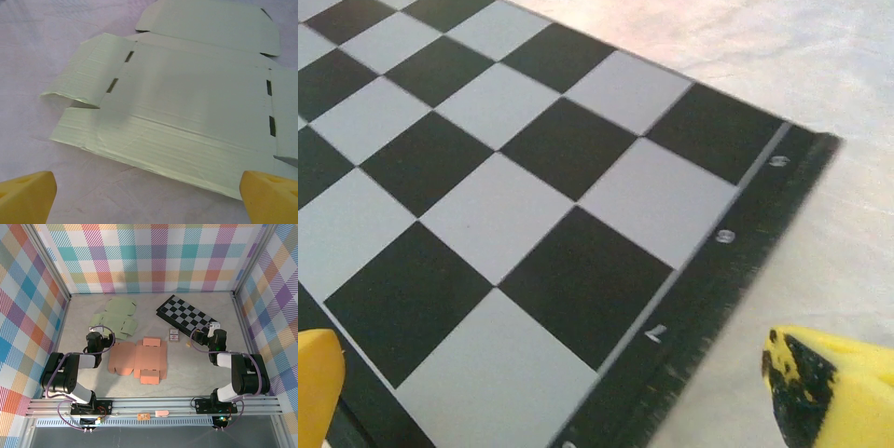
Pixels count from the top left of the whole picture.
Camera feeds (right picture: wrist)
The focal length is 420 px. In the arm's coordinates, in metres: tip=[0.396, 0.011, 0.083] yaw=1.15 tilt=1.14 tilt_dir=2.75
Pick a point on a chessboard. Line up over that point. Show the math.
Chessboard: at (474, 146)
Spot straight below the gripper: (557, 383)
Gap right in the image ≈ -0.031 m
Gap up in the image ≈ 0.088 m
Image right, in the arm's axes = (cos(yaw), sin(yaw)) = (cos(1.15), sin(1.15)) = (0.408, 0.913)
Image up, in the arm's axes = (-sin(yaw), cos(yaw)) = (-0.913, 0.408)
Move = gap right × image right + gap up × image up = -0.031 × (0.408, 0.913) + 0.088 × (-0.913, 0.408) = (-0.093, 0.008) m
Target = tip + move = (0.396, 0.011) + (-0.093, 0.008) = (0.303, 0.019) m
Length of the move = √((-0.093)² + 0.008²) = 0.093 m
Already lined up (within 0.02 m)? 0.093 ≥ 0.02, so no
